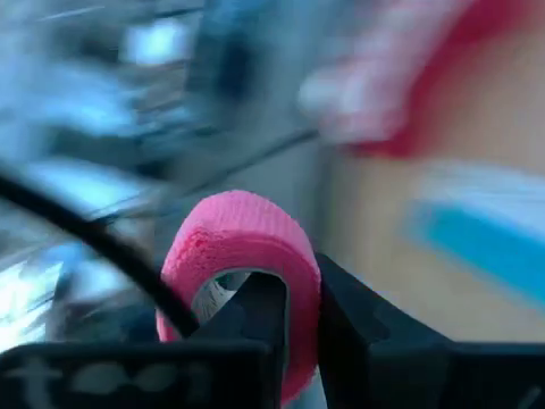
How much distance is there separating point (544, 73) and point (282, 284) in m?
0.421

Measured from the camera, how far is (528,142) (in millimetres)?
367

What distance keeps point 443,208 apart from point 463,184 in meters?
0.060

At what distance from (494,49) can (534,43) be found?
3.7 centimetres

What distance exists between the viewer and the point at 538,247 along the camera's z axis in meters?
0.304

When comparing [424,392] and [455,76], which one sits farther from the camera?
[455,76]

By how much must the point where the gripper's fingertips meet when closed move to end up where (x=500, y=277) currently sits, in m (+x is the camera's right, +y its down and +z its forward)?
(0.208, 0.050, 0.241)

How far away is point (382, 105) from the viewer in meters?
0.456

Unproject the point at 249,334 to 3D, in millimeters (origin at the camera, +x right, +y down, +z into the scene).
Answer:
(-4, 22, 62)

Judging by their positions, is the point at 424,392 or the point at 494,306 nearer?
the point at 424,392

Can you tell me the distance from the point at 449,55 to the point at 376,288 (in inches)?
11.78

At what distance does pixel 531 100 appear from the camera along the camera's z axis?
374mm

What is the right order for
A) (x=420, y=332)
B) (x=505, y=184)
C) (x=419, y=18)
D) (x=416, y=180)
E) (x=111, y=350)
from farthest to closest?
(x=416, y=180)
(x=419, y=18)
(x=505, y=184)
(x=420, y=332)
(x=111, y=350)

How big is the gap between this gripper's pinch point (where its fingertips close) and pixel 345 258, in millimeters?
484

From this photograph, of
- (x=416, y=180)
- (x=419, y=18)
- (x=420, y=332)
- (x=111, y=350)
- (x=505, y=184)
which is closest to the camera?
(x=111, y=350)

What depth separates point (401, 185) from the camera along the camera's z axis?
1.675 ft

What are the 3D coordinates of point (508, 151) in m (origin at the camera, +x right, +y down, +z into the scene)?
(0.245, -0.055, 0.384)

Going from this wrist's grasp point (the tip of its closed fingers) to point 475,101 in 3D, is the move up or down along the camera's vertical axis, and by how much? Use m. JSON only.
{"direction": "up", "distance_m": 0.141}

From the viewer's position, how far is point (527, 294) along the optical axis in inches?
13.01

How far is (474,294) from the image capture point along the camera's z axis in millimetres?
377

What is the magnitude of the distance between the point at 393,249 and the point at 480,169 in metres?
0.163

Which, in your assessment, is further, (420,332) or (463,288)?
(463,288)

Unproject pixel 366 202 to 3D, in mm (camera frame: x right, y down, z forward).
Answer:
(143, -2, 567)

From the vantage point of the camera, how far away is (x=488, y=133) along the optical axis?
40.9 centimetres

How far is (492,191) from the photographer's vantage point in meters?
0.353

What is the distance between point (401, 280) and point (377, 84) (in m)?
0.251

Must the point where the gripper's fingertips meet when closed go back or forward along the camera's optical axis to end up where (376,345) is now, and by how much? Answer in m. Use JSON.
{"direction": "back", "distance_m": 0.052}
